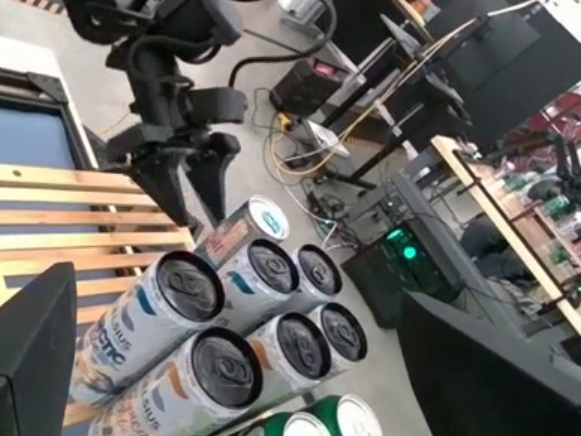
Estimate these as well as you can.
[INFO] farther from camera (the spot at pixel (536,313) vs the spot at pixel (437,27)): The spot at pixel (437,27)
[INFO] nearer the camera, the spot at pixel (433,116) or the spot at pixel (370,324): The spot at pixel (370,324)
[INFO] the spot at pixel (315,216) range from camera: 3.10 meters
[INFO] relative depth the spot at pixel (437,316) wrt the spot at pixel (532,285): -2.88 meters
